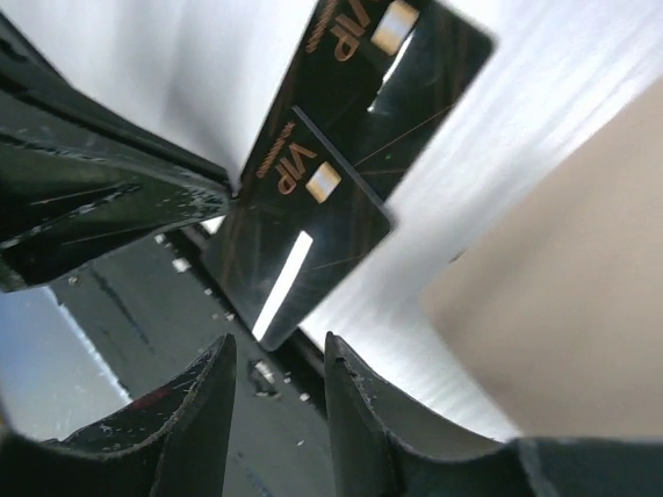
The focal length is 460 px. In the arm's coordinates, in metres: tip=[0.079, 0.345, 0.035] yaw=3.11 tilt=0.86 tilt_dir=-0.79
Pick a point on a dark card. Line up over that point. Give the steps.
Dark card: pixel (312, 220)
Going straight down, the gripper lands at: (326, 320)
Error right in the picture ≈ -0.006 m
Error up in the picture ≈ 0.037 m
Picture right, in the arm's axes = (cos(yaw), sin(yaw)) = (cos(3.11), sin(3.11)) = (-1.000, 0.032)
Picture up, in the arm's axes = (-sin(yaw), cos(yaw)) = (-0.032, -1.000)
Move = error right · picture right + error up · picture up = -0.006 · (-1.000, 0.032) + 0.037 · (-0.032, -1.000) = (0.005, -0.037) m
Goal = tip + move = (0.079, 0.345) + (0.005, -0.037) = (0.084, 0.308) m
Distance to move = √(0.005² + (-0.037)²) = 0.037 m
Lined up to begin with (within 0.02 m)? 0.037 ≥ 0.02, so no
